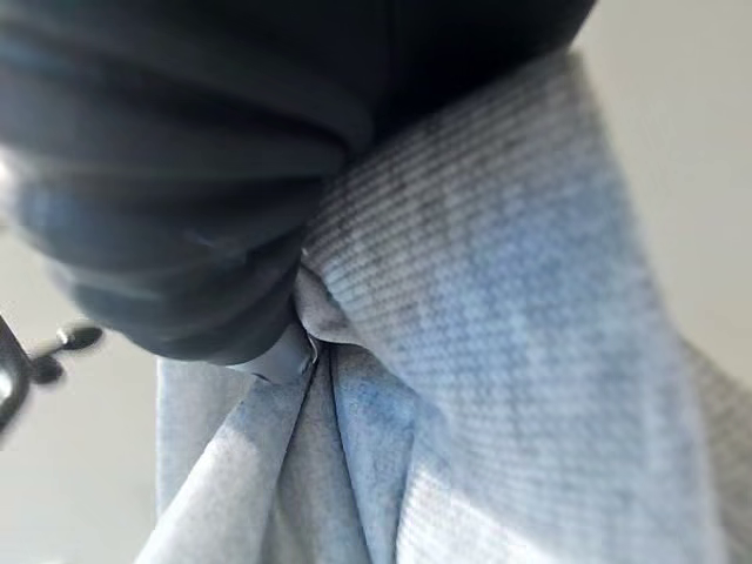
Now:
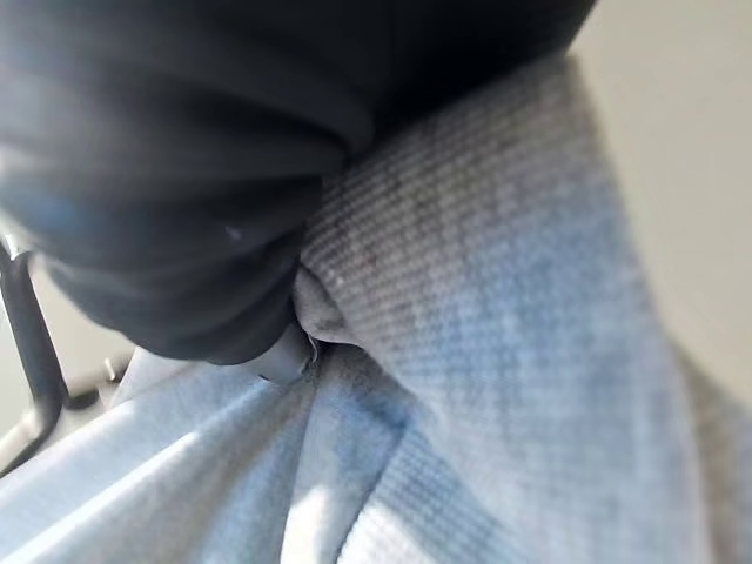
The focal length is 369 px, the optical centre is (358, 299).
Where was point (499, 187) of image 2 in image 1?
moved
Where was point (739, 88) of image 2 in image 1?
out of view
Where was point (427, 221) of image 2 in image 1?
moved
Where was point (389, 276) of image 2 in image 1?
moved
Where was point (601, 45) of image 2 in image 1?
out of view
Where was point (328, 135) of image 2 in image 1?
on the gripper
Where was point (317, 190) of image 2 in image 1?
on the gripper
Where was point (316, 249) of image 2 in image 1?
moved
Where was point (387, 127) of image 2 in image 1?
on the gripper
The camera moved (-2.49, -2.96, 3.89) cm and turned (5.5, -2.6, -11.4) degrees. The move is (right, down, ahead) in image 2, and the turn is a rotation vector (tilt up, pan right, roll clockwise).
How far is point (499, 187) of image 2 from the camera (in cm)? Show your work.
Same point in image 1: it moved, so can't triangulate
Depth ≈ 6.8 cm
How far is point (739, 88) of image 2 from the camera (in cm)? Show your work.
Same point in image 1: out of view, so can't triangulate
Depth ≈ 13.2 cm
